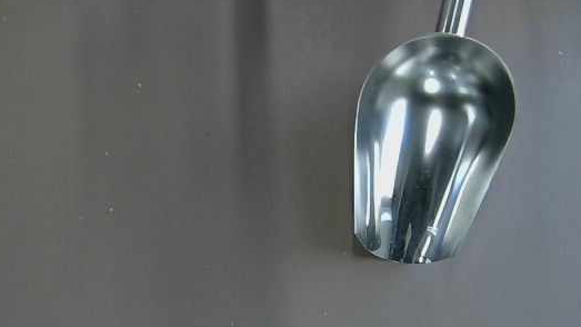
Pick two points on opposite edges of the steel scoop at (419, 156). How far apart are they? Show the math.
Actual size ≈ 16.7 cm
Edge pixels: (386, 258), (470, 6)
Size in pixels = √((470 − 386)² + (258 − 6)²) = 266 px
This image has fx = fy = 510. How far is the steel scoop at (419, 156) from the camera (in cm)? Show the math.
Distance from the camera = focal length × actual size / size in pixels = 510 × 16.7 / 266 = 32.0 cm
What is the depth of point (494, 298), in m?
0.351
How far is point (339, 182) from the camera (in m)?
0.368
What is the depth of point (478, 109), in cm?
32.7
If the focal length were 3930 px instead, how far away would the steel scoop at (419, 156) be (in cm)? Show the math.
Distance from the camera = focal length × actual size / size in pixels = 3930 × 16.7 / 266 = 246.7 cm
